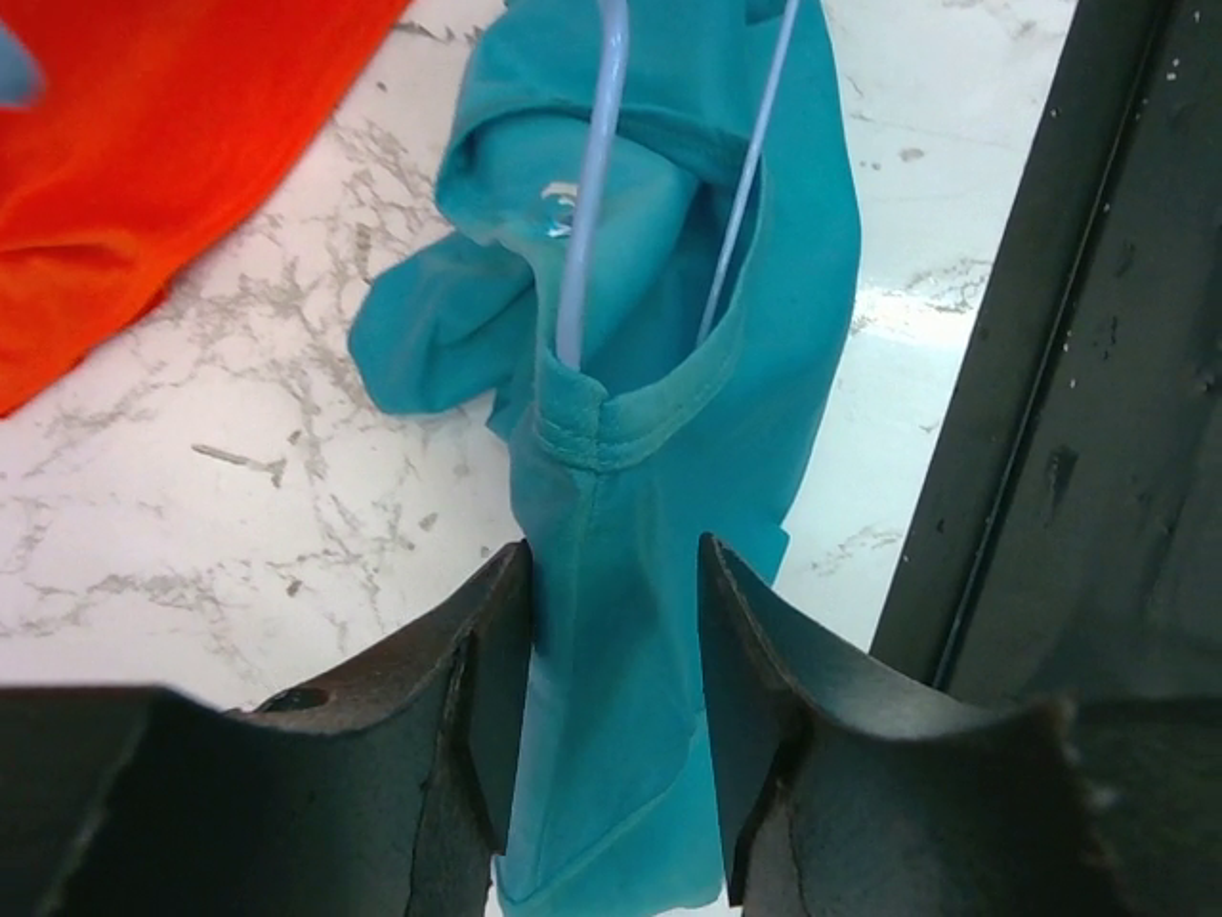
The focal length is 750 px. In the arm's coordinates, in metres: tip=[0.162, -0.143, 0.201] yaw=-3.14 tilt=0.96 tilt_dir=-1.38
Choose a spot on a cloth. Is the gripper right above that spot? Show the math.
Cloth: pixel (180, 106)
Where the gripper would land: (732, 523)
Error right in the image: about -0.304 m
Error up in the image: about 0.232 m
Image right, in the arm's axes = (cos(yaw), sin(yaw)) = (cos(-3.14), sin(-3.14)) = (-1.000, -0.002)
Image up, in the arm's axes = (-sin(yaw), cos(yaw)) = (0.002, -1.000)
Move = error right * image right + error up * image up = -0.304 * (-1.000, -0.002) + 0.232 * (0.002, -1.000) = (0.304, -0.231) m
Target = tip + move = (0.162, -0.143) + (0.304, -0.231) = (0.466, -0.374) m
Distance to move = sqrt(0.304^2 + (-0.231)^2) = 0.382 m
Lined up (within 0.02 m)? 0.382 >= 0.02, so no
